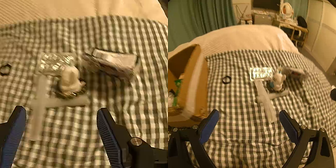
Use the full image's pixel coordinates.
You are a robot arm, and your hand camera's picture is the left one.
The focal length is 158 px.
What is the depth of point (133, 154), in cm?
6.8
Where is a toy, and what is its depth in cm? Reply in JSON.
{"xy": [69, 78], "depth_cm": 32.0}
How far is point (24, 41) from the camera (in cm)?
46.7
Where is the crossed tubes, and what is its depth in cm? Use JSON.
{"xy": [40, 104], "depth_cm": 33.5}
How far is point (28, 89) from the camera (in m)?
0.37
